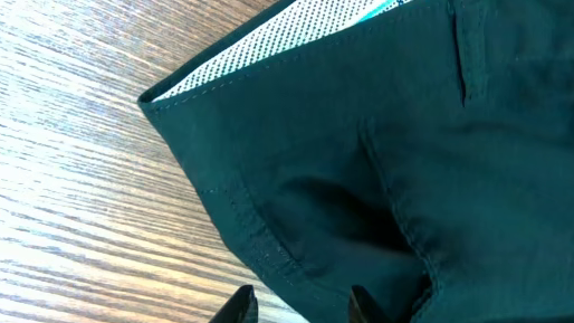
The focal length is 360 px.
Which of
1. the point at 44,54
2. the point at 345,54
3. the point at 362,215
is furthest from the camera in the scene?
the point at 362,215

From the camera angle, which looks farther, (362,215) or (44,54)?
(362,215)

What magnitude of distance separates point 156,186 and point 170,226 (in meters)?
0.019

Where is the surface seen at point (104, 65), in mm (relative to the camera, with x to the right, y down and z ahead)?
(-62, -32, 127)

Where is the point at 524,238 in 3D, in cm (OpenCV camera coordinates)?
(14.2, 4.6, 20.7)

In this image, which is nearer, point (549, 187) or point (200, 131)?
point (200, 131)

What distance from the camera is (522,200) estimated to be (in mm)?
197

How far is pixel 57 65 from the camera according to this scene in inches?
4.84

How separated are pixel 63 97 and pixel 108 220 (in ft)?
0.161

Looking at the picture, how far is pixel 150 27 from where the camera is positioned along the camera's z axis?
0.413 feet

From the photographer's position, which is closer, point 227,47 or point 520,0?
point 227,47

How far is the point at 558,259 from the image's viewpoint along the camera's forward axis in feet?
0.715

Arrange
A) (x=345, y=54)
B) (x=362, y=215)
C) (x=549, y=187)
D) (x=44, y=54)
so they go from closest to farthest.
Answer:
(x=44, y=54)
(x=345, y=54)
(x=362, y=215)
(x=549, y=187)

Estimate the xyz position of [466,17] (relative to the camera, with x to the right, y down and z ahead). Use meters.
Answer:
(0.076, -0.061, 0.151)

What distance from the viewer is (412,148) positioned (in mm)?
166

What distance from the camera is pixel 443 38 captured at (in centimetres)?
15.3

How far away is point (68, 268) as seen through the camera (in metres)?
0.148

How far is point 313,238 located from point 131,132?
0.292ft

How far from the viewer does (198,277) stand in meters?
0.166

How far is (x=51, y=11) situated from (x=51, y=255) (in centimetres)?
9.0

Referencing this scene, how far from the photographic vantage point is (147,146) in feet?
0.458

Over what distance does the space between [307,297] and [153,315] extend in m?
0.072

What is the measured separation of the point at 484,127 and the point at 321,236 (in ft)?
0.314
